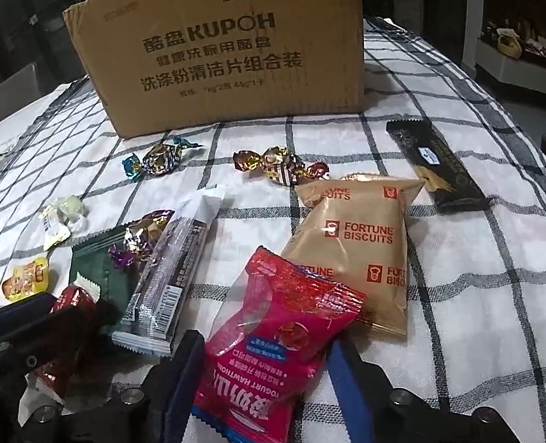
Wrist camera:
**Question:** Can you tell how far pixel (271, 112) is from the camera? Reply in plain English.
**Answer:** Seen from the camera, pixel (271, 112) lies at a depth of 10.0 in.

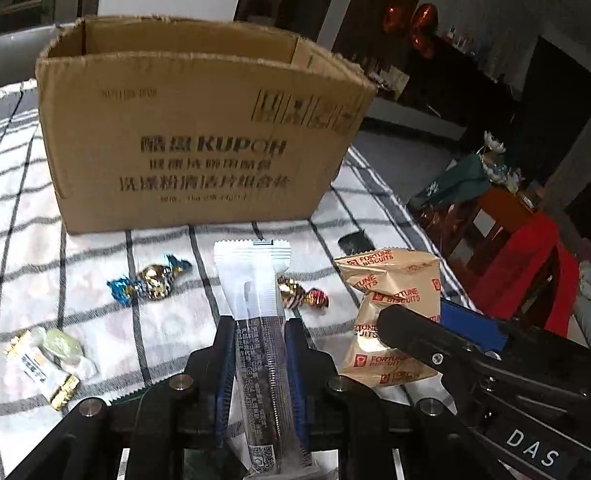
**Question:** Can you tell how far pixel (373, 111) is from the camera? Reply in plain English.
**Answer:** Seen from the camera, pixel (373, 111) lies at a depth of 91.0 in.

